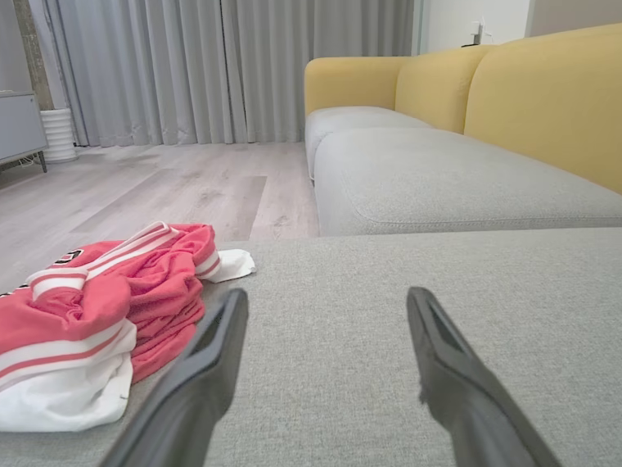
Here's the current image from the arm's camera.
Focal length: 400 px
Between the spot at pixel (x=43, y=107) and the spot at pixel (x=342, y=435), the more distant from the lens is the spot at pixel (x=43, y=107).
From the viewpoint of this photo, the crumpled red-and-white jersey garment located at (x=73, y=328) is 21.9 centimeters away.
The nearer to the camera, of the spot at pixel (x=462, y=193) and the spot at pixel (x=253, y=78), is the spot at pixel (x=462, y=193).
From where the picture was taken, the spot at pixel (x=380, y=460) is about 19.1 centimeters away.
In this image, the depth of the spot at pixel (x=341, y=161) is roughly 111.1 centimeters.
